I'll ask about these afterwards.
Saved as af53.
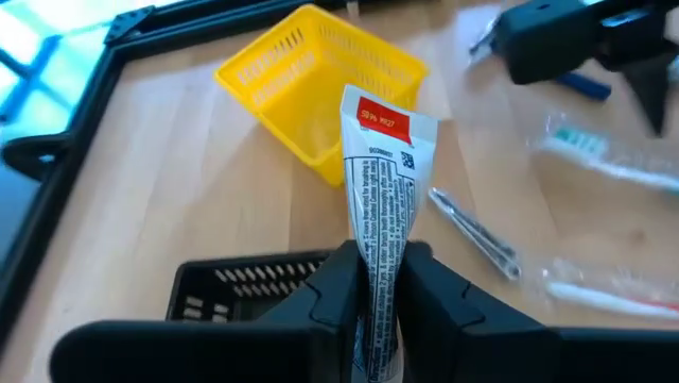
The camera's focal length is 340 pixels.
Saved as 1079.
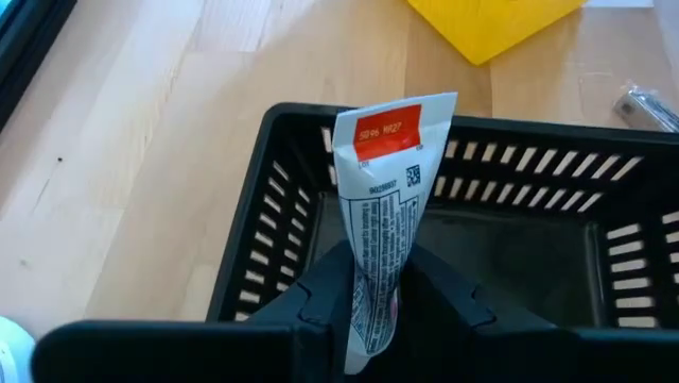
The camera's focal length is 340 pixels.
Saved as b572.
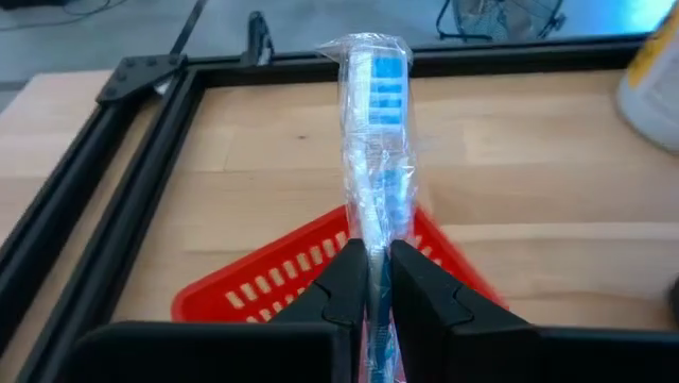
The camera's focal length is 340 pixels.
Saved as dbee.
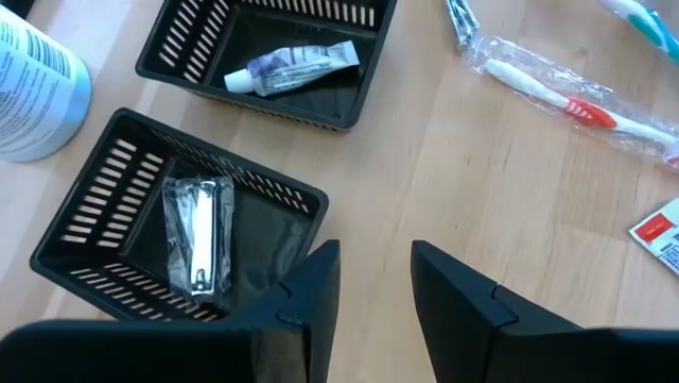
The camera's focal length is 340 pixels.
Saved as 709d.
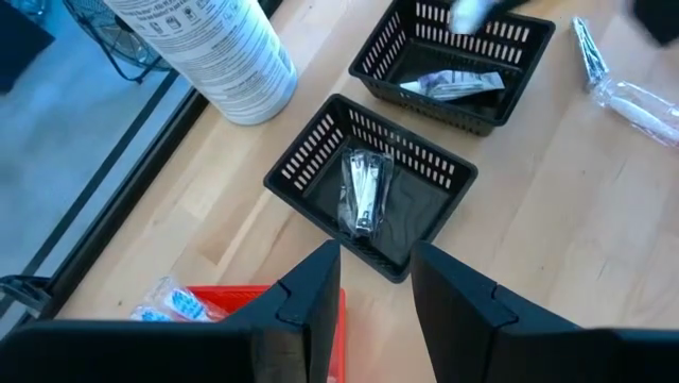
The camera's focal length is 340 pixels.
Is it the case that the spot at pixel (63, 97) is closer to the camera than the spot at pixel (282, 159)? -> nope
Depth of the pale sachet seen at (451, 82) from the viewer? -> 0.341 m
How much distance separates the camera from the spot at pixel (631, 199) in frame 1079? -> 0.130 m
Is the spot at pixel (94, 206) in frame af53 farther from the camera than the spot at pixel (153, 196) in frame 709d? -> nope
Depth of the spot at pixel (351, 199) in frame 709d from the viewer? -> 0.329 m
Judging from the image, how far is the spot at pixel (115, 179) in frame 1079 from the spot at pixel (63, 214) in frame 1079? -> 0.031 m
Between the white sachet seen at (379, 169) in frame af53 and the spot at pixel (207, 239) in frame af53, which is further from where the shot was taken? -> the spot at pixel (207, 239) in frame af53
